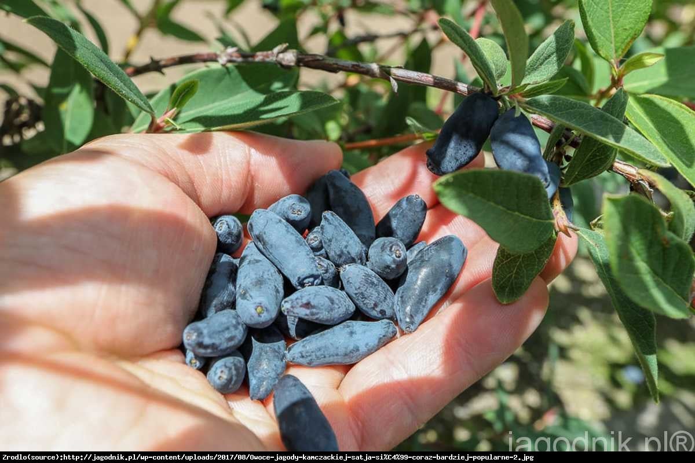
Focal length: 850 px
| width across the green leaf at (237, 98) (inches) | 0.6 |
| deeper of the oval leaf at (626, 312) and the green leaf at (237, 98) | green leaf |
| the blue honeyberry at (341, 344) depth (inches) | 8.1 |
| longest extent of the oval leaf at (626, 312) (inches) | 1.5 |
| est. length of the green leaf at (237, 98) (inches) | 2.0 |
